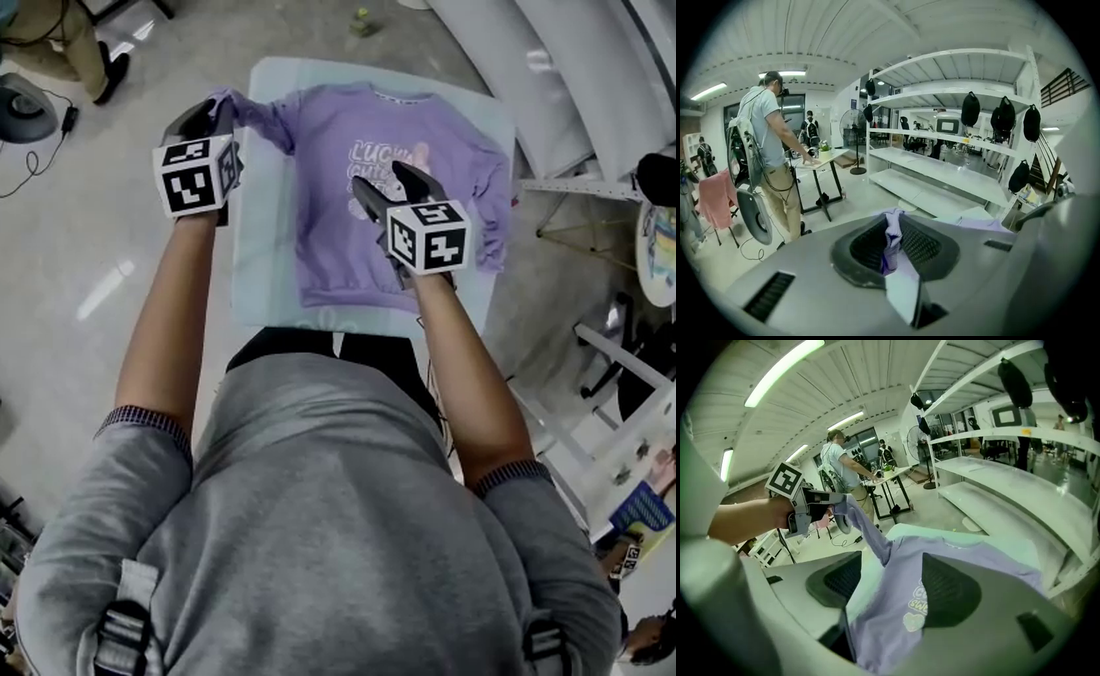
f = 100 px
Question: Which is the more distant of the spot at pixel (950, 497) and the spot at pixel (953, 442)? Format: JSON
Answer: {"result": "spot at pixel (953, 442)"}

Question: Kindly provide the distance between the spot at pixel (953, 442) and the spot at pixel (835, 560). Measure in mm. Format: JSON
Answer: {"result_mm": 5099}

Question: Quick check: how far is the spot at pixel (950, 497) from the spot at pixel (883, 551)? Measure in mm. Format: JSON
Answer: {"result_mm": 1439}

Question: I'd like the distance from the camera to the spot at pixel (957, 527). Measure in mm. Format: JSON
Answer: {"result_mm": 1088}

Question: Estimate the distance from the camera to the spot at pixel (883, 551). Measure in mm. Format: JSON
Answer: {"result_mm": 326}

